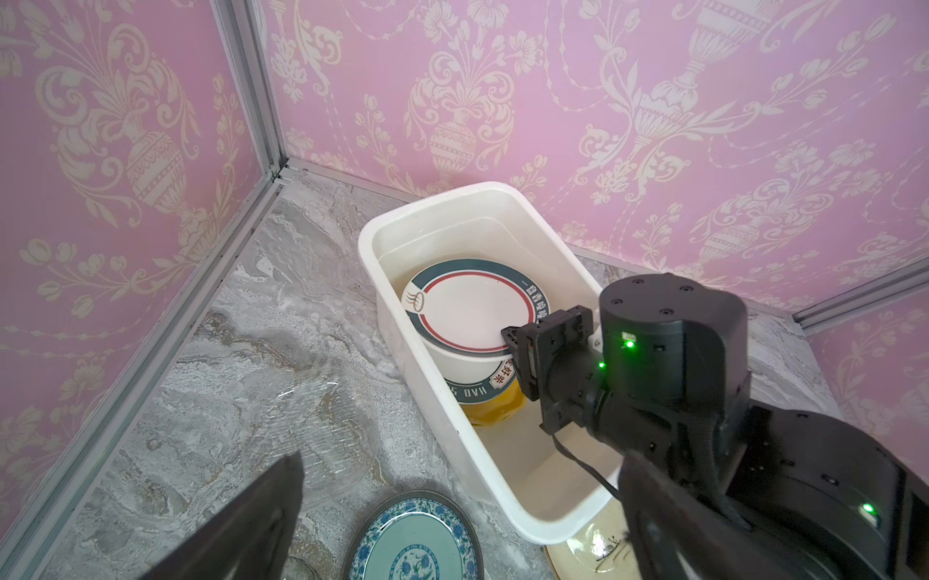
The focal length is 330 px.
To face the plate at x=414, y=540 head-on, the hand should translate 2.0 inches to the left and 12.6 inches down.
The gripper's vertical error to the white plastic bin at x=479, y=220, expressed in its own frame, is 1.7 inches down.
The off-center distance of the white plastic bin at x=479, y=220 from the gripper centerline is 1.3 inches to the right.
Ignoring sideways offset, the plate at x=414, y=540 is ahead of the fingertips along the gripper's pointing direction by 5.8 inches.
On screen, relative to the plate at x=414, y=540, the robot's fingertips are higher.
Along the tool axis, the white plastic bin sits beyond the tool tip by 15.3 inches.
